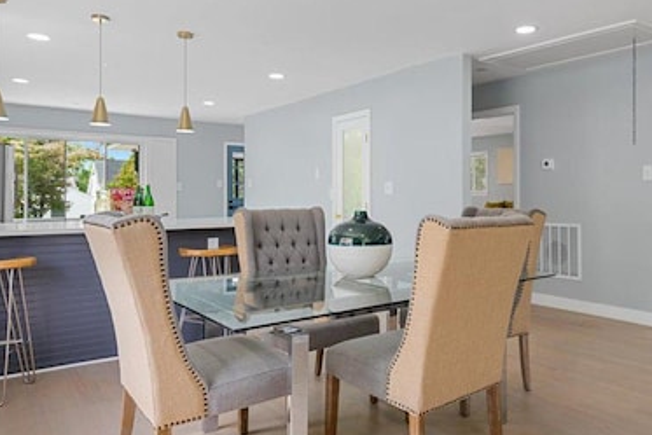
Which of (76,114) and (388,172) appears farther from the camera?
(76,114)

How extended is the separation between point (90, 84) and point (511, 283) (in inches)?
228

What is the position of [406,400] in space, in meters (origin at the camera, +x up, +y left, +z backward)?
(-0.65, -0.29, -1.97)

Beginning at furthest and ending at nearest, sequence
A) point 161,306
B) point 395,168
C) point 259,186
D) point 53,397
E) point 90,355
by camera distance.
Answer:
point 259,186
point 395,168
point 90,355
point 53,397
point 161,306

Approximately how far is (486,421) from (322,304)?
3.81 feet

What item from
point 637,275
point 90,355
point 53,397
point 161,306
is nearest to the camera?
point 161,306

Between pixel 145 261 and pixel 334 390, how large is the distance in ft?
3.35

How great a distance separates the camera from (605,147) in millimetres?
4760

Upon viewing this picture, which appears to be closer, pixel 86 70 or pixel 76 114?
pixel 86 70

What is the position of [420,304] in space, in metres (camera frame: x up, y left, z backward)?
(-0.30, -0.33, -1.87)

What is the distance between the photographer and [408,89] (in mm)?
5237

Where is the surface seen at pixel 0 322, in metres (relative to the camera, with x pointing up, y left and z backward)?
(-0.63, 1.96, -3.55)

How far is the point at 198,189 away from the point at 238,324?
7887 mm

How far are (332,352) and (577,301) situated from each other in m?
3.64

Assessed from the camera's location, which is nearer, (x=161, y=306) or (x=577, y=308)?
(x=161, y=306)

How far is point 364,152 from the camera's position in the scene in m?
5.92

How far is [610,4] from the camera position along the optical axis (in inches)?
132

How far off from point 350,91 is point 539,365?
369 cm

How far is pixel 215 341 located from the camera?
2405 millimetres

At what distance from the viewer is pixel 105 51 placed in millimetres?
4920

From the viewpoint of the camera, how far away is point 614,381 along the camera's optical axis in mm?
3180

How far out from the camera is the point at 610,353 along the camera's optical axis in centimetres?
372

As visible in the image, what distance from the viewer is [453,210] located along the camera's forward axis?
15.3ft
